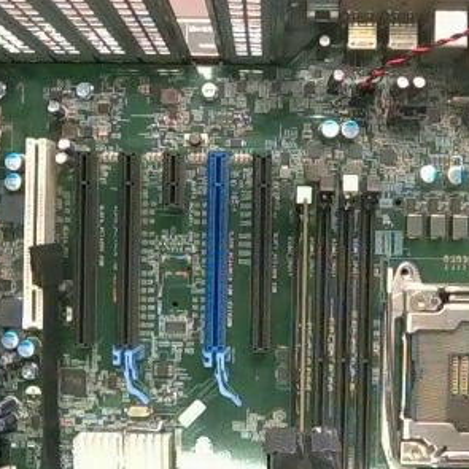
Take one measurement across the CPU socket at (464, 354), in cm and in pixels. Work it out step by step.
Actual span ≈ 8.4 cm
Edge pixels: (463, 466), (466, 285)
Span in pixels = √((466 - 463)² + (466 - 285)²) = 181 px
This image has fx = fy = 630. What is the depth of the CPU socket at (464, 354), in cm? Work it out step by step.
Depth = focal length · actual span / span in pixels = 630 · 8.4 / 181 = 29.2 cm
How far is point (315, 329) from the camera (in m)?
0.290
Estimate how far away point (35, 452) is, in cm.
29.6
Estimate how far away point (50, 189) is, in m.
0.287
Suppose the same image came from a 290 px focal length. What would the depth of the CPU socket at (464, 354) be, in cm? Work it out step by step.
Depth = focal length · actual span / span in pixels = 290 · 8.4 / 181 = 13.5 cm
